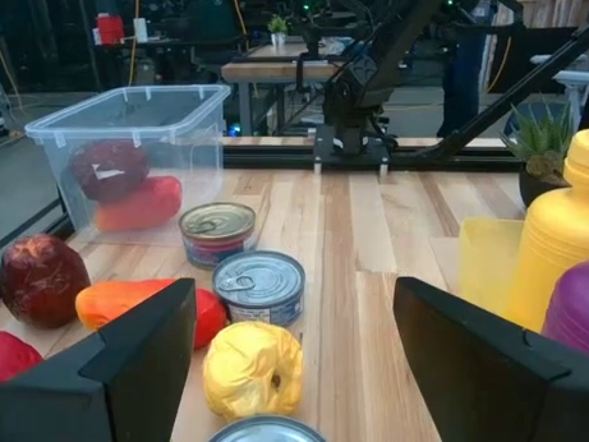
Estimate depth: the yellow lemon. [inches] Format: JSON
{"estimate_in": 10.0}
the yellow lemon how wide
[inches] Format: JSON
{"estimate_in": 2.7}
